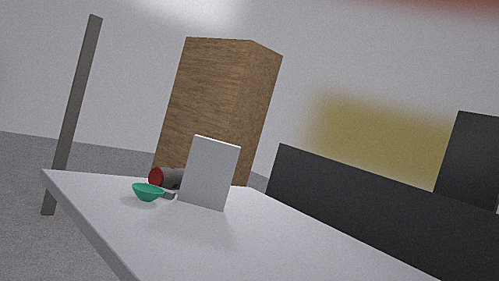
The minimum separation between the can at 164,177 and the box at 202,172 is 1.4 in.
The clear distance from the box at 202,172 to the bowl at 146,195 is 2.3 in.
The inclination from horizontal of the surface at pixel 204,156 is 90°.
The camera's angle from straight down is 86°.
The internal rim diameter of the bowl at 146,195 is 3.1 in.
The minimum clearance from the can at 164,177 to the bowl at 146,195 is 2.4 in.
